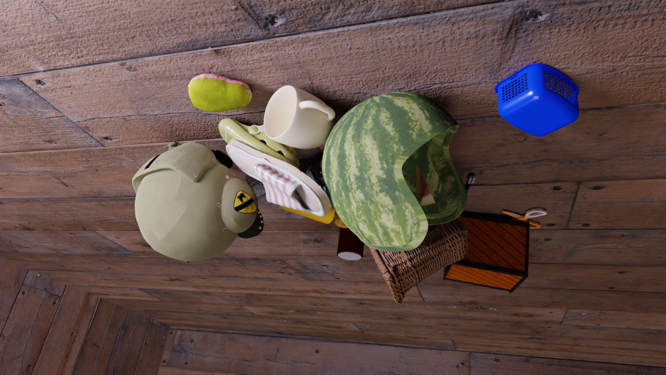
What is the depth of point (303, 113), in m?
0.78
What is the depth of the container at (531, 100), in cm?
74.5
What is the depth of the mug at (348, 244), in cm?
136.6
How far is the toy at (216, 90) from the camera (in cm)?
83.7
